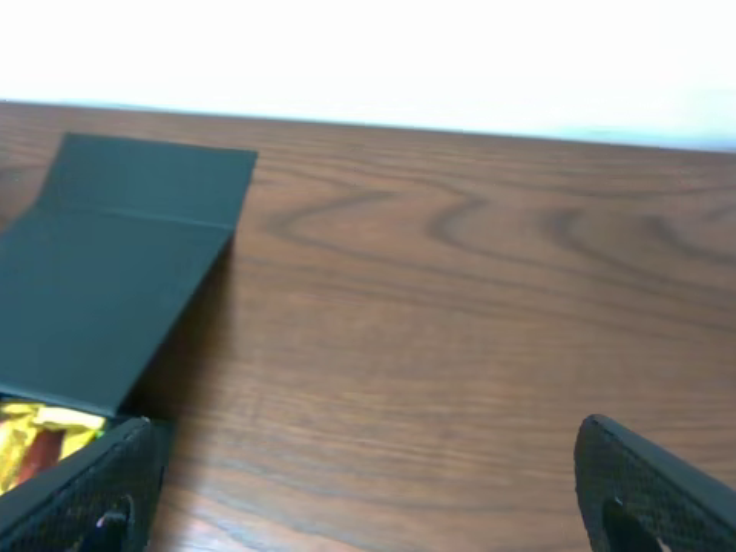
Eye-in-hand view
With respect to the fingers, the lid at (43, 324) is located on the left.
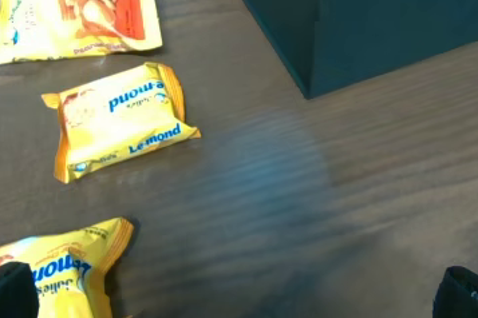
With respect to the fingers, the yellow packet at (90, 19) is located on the left.
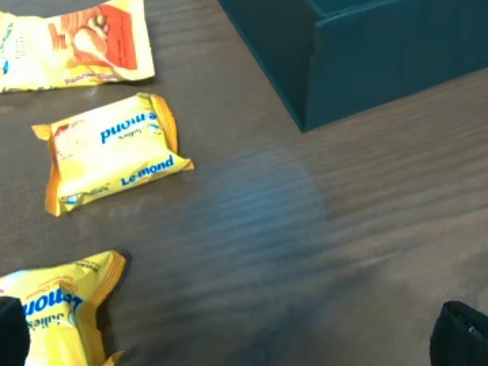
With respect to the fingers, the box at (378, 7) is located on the right.
